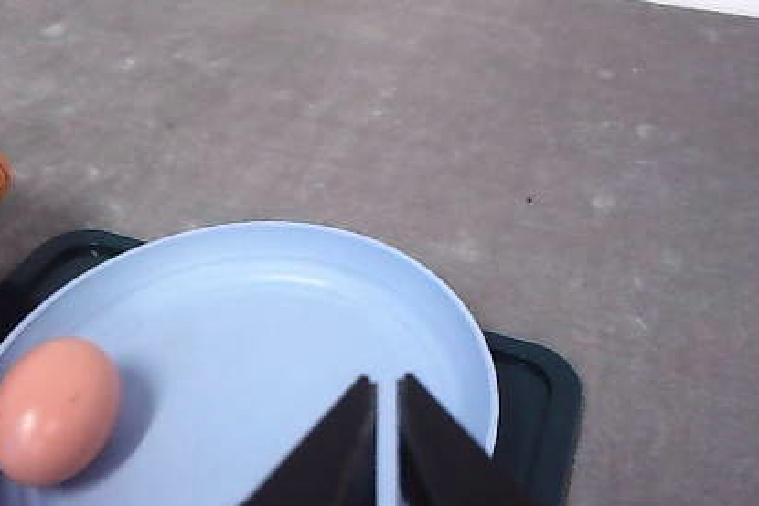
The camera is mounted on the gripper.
Checking: how far is the egg at (53,410) from my camera right now? Answer: The egg at (53,410) sits about 289 millimetres away.
How wide is the egg at (53,410), so I know how far to open the claw? Answer: My estimate is 43 millimetres.
Depth of the plate at (258,351) from the viewer? Answer: The plate at (258,351) sits about 359 millimetres away.
